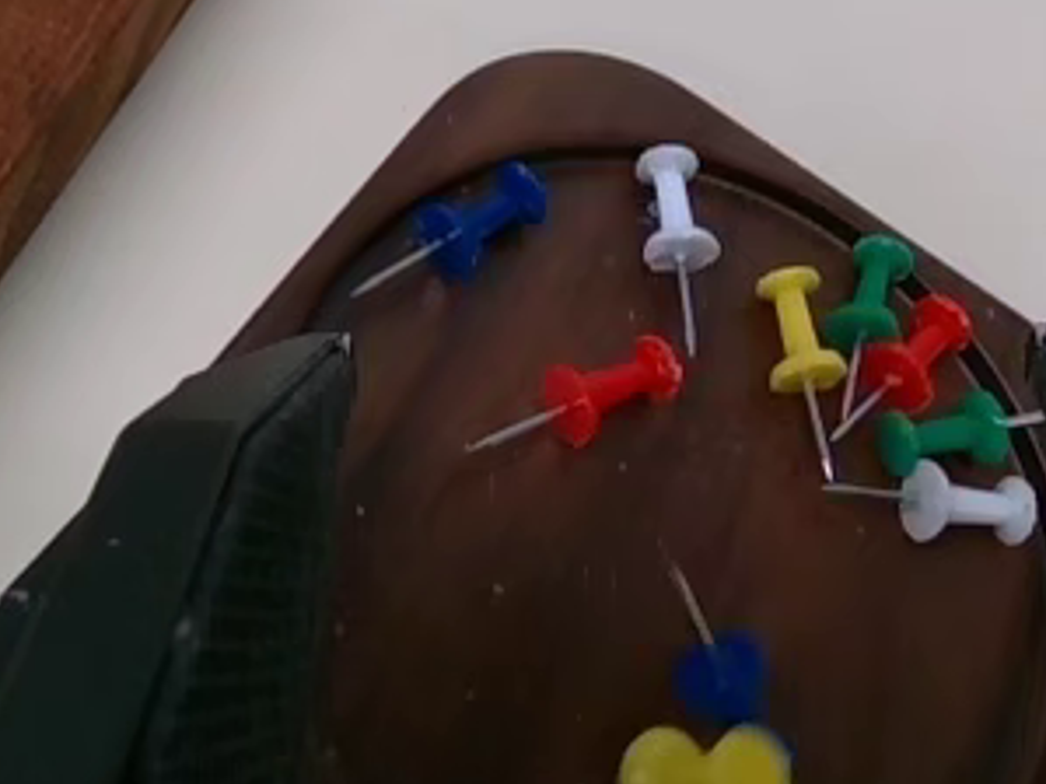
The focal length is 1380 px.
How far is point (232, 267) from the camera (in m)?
0.143
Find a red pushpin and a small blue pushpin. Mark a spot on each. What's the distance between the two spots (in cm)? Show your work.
Red pushpin: at (578, 393), depth: about 13.8 cm
Small blue pushpin: at (453, 232), depth: about 13.9 cm
Offset in the image plane: about 2.1 cm
Depth offset = 13.9 - 13.8 = 0.1 cm
Total distance = sqrt(offset in the image plane^2 + depth offset^2) = sqrt(2.1^2 + 0.1^2) = 2.1 cm
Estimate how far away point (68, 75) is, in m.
0.130
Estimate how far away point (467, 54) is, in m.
0.168
